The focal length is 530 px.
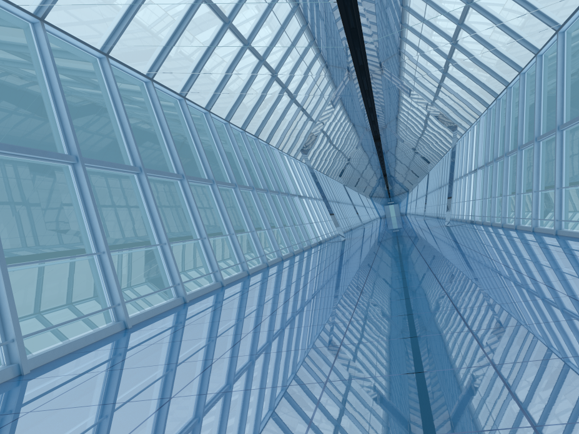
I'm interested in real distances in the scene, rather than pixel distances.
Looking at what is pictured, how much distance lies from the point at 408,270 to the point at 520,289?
11.3ft

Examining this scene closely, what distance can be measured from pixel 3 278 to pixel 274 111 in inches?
405

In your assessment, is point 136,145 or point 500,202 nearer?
point 136,145

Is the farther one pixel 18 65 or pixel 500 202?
pixel 18 65

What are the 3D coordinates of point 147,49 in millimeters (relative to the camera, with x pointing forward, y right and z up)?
(9048, -2556, 2888)

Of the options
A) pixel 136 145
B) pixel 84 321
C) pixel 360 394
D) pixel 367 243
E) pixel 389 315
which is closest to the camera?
pixel 360 394

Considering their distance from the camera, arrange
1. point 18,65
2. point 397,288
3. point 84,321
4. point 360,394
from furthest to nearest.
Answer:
1. point 18,65
2. point 84,321
3. point 397,288
4. point 360,394

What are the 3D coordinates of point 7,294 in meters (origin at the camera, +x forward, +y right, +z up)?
(5.49, -2.66, -0.68)

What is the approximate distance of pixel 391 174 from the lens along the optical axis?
41.8 meters

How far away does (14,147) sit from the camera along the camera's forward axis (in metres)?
6.30

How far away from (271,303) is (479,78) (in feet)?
32.7

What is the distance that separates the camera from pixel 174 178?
11119mm

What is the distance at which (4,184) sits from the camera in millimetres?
42165

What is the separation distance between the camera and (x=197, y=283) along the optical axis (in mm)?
29340

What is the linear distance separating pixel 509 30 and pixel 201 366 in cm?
909

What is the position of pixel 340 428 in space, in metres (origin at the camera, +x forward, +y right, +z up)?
(2.95, 0.24, -0.95)

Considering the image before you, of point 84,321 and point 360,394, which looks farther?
point 84,321

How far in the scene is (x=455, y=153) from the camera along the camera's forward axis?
24.4m

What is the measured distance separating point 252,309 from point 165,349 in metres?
1.97

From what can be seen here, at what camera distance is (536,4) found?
9.06 metres

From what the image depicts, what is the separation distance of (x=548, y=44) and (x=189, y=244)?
2118 centimetres

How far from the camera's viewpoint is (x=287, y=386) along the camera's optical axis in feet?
12.5

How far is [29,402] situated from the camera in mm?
4395
